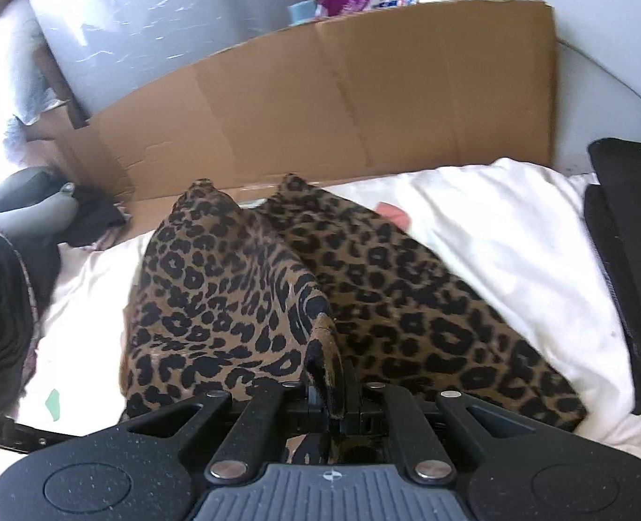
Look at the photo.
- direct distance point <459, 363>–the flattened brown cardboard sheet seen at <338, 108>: 305 millimetres
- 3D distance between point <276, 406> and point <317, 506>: 36 millimetres
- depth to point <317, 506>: 45 millimetres
